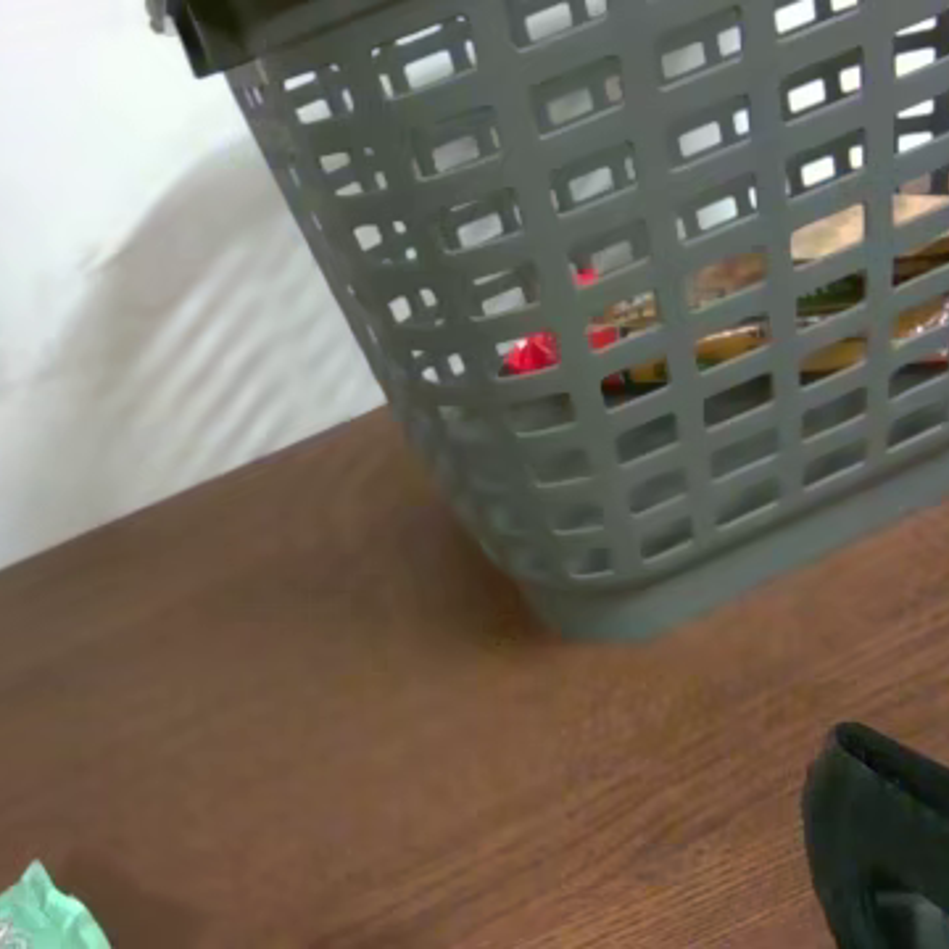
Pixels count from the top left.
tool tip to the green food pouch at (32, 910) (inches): 11
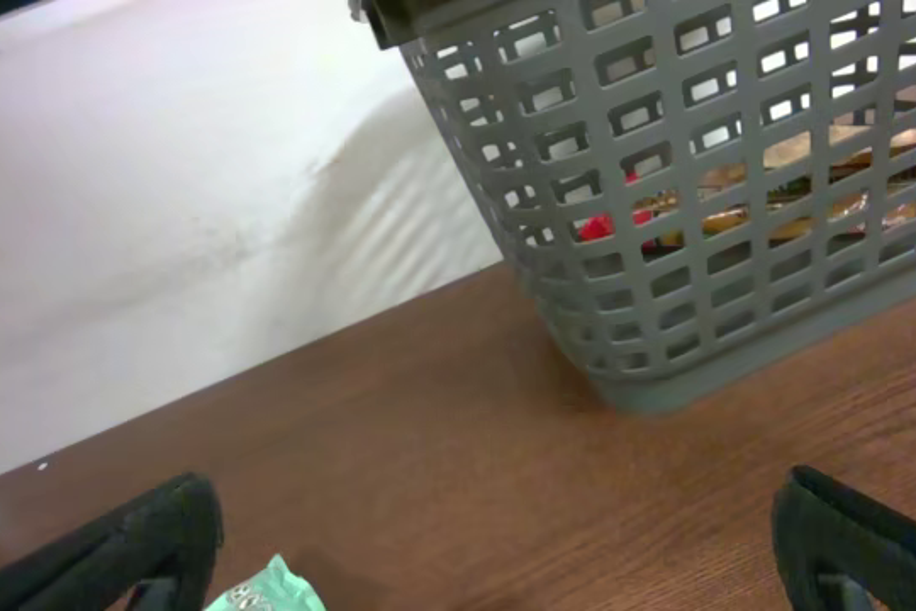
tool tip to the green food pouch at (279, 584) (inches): 11
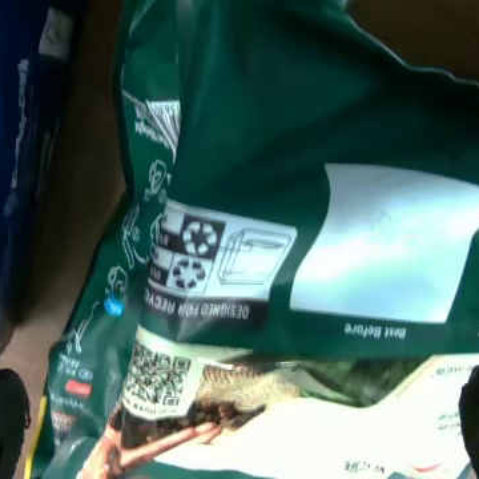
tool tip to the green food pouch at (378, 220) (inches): 2
